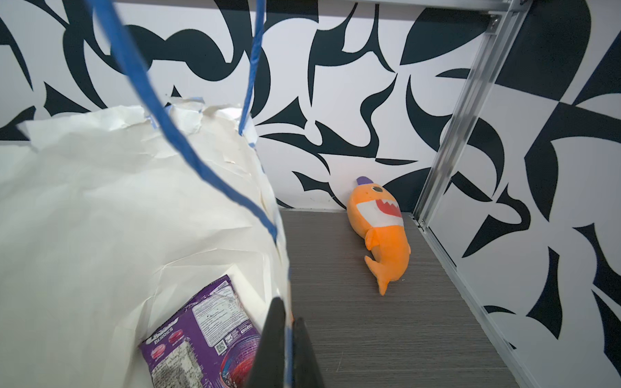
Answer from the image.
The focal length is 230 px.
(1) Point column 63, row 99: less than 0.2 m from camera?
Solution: No.
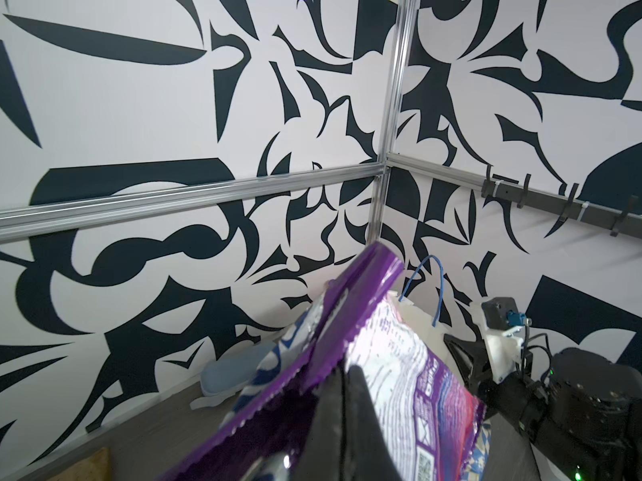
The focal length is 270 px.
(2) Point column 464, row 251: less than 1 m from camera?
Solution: Yes.
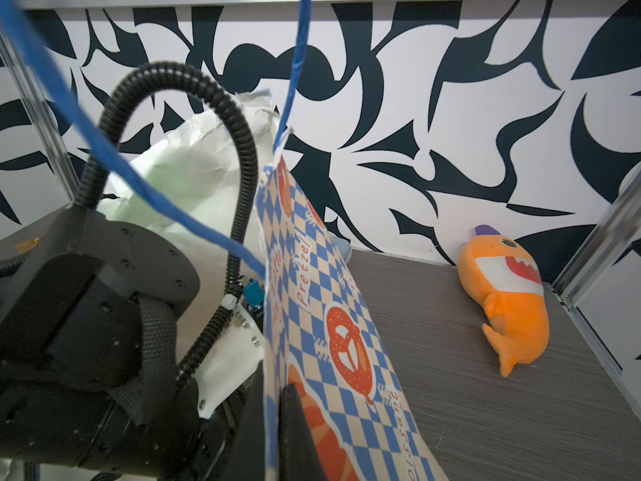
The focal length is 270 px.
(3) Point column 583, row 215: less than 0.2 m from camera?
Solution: No.
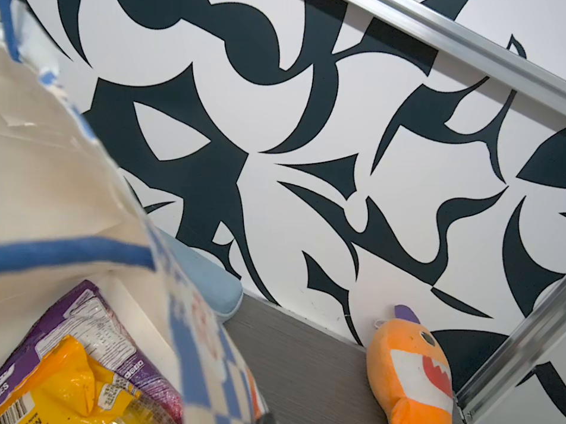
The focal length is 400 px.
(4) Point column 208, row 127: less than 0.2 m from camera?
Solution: No.
